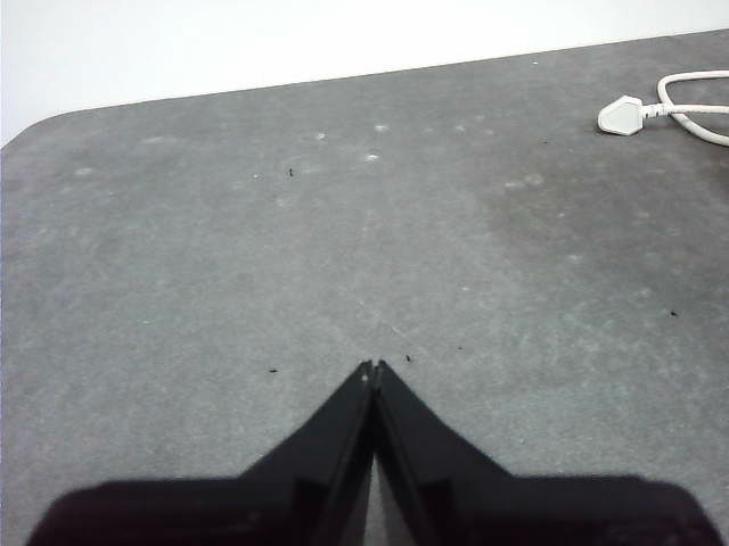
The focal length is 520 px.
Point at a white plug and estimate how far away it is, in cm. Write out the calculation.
Location: (621, 118)
Edge pixels: (620, 98), (620, 133)
Apparent size = 133 - 98 = 35 px
True size ~ 3.1 cm
Distance from the camera = focal length * true size / apparent size = 520 * 3.1 / 35 = 46.1 cm
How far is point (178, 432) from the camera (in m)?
0.254
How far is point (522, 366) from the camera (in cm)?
26.6
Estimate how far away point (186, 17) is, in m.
0.633
